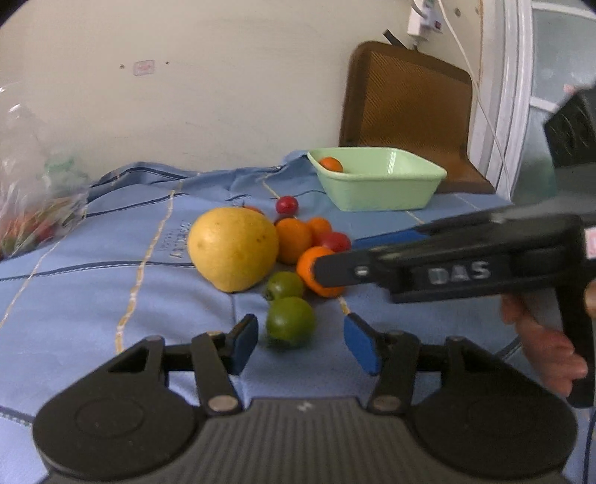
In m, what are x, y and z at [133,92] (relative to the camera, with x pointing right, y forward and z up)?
(-0.272, 0.320, 0.259)

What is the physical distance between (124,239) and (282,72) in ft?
1.171

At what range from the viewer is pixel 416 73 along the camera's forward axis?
0.432 meters

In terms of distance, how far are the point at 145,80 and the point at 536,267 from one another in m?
0.498

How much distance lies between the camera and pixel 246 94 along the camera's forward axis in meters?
0.393

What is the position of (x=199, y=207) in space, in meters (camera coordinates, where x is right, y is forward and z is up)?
(-0.134, 0.329, 0.061)

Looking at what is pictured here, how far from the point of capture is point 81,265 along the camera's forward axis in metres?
0.207

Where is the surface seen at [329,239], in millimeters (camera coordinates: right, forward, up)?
(20, 225, 14)

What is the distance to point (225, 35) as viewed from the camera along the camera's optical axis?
323mm

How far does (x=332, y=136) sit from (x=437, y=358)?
48.0cm

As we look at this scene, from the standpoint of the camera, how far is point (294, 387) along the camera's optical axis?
137mm

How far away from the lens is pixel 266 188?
41.5 cm

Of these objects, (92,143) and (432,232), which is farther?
(92,143)

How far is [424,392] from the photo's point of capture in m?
0.132

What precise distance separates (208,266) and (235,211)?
42 mm

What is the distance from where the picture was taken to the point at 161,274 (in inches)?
8.28

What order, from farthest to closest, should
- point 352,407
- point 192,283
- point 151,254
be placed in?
1. point 151,254
2. point 192,283
3. point 352,407

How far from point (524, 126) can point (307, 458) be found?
0.734 m

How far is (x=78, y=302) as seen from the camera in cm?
16.9

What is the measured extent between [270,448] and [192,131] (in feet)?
1.525

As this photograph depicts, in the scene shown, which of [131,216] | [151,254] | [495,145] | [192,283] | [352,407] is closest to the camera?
[352,407]

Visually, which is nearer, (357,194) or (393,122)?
(357,194)

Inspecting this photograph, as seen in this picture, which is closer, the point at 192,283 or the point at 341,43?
the point at 192,283
